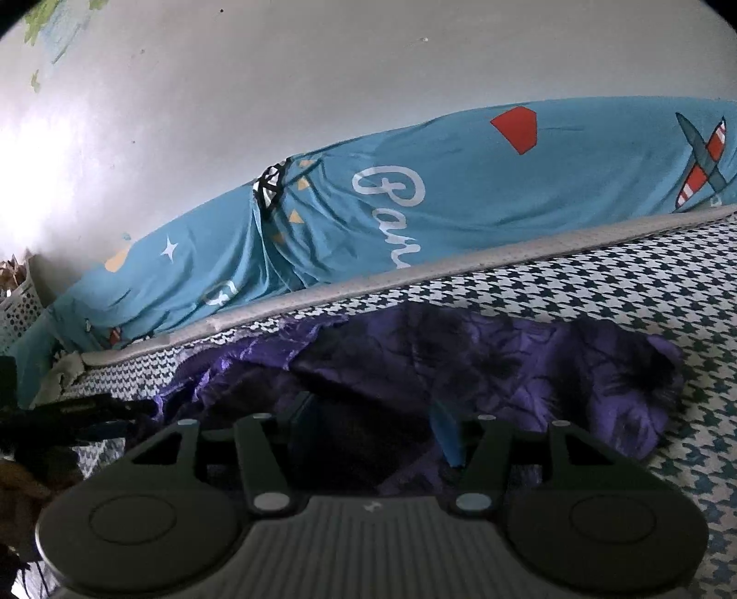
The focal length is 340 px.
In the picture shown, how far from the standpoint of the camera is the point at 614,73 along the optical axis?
312 mm

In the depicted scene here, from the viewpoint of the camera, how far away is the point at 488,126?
0.343 m

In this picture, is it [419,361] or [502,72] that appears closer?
[419,361]

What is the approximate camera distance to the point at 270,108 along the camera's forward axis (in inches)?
16.73

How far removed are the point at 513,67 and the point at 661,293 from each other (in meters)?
0.351

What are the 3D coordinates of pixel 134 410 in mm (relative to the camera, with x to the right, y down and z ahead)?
(-211, 81, 248)

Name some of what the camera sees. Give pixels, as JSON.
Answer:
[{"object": "white perforated basket", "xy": [19, 314]}]

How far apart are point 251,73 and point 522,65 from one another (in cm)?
39.0

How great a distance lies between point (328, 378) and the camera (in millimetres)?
254

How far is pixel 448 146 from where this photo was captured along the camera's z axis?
359 millimetres

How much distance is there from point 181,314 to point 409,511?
562 millimetres

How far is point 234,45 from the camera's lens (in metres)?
0.363

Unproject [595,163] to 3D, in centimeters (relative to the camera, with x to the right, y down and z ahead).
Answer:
(27.4, -19.1, 32.3)

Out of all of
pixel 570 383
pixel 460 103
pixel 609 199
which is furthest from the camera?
pixel 460 103

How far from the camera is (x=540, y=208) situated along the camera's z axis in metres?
0.358

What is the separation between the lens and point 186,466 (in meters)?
0.062

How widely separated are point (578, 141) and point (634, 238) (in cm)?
13.4

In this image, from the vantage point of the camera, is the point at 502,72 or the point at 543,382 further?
the point at 502,72
